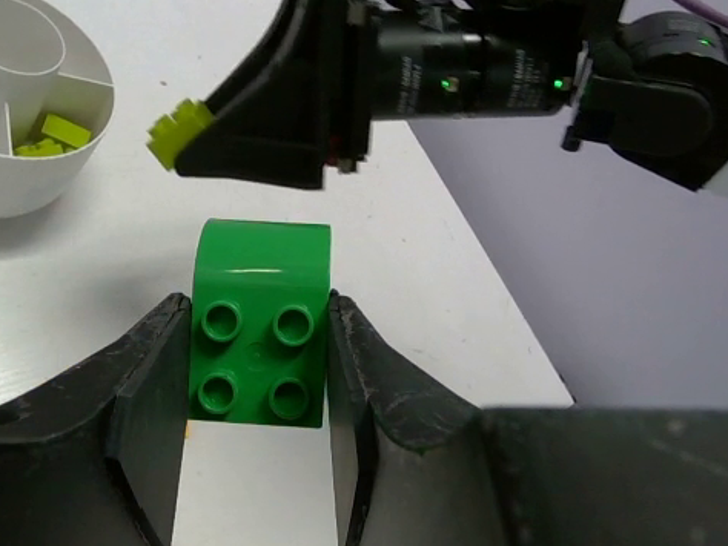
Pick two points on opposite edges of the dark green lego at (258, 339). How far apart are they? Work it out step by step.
Actual size ~ 4.8 cm
Endpoints: (254, 423), (265, 221)
Size in the image = sqrt((265 - 254)**2 + (423 - 221)**2) = 202 px
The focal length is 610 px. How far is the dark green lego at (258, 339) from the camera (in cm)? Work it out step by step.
Depth = focal length * actual size / size in the image = 610 * 4.8 / 202 = 14.5 cm
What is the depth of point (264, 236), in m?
0.14
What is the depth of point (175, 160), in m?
0.32
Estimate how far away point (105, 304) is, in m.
0.44
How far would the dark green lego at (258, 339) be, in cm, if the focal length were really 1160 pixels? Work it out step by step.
Depth = focal length * actual size / size in the image = 1160 * 4.8 / 202 = 27.6 cm
